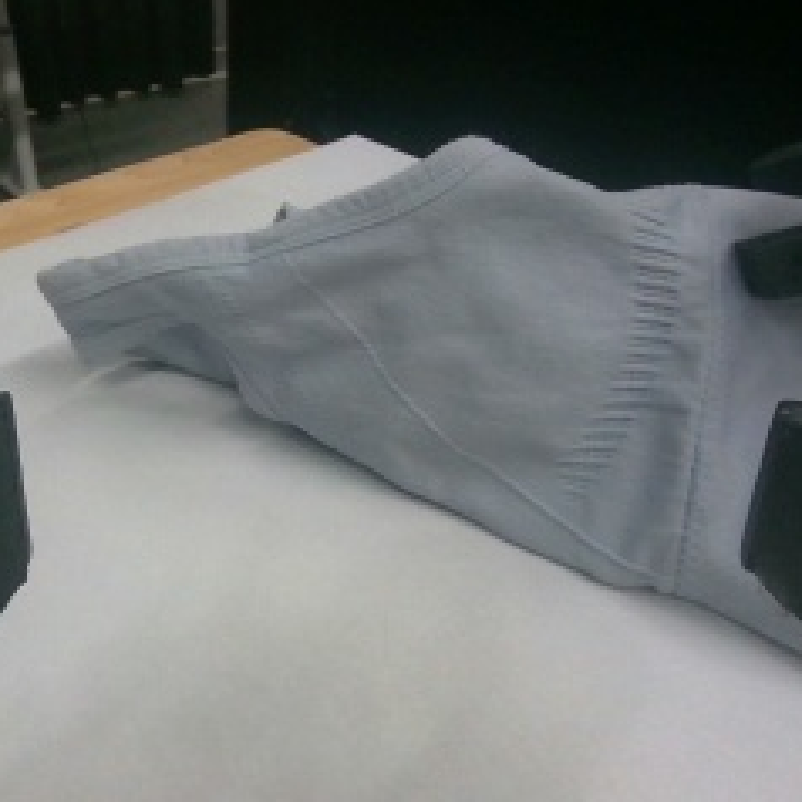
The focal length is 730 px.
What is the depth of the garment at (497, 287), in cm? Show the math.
Physical size: about 13.3 cm
Opposite edges: (418, 498), (542, 170)
Size in the image = sqrt((542 - 418)^2 + (498 - 170)^2) = 351 px
Depth = focal length * physical size / size in the image = 730 * 13.3 / 351 = 27.7 cm
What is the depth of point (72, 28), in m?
2.12
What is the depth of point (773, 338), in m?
0.27
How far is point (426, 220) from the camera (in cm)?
27.3
